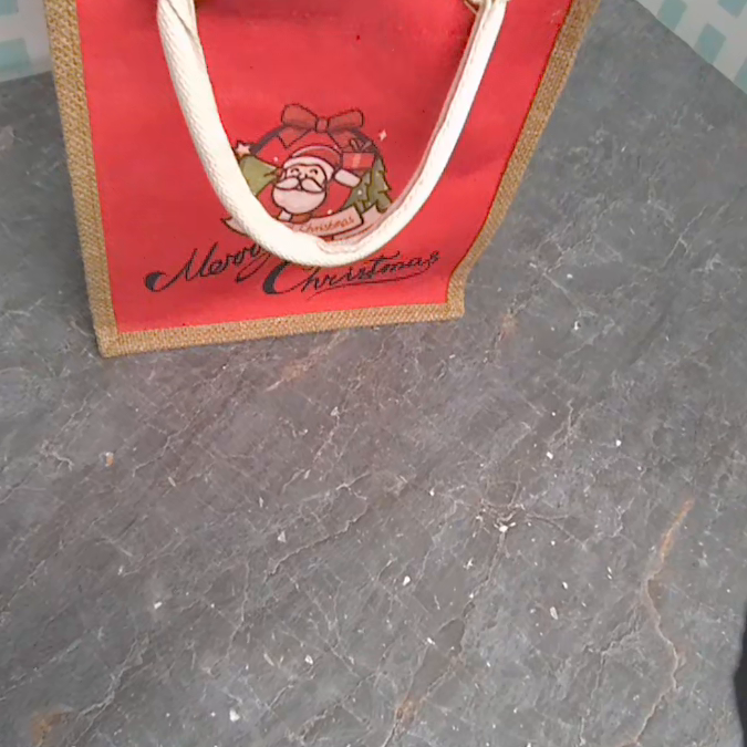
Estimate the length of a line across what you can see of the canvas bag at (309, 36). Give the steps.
Real span ~ 24.6 cm
Endpoints: (53, 65), (595, 5)
Span in the image = sqrt((595 - 53)**2 + (65 - 5)**2) = 545 px
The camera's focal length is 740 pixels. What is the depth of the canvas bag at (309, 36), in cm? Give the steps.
Depth = focal length * real span / span in the image = 740 * 24.6 / 545 = 33.4 cm
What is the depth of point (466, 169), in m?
0.41
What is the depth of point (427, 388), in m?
0.49
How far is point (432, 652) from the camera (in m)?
0.41
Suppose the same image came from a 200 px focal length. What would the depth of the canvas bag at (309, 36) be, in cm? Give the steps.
Depth = focal length * real span / span in the image = 200 * 24.6 / 545 = 9.0 cm
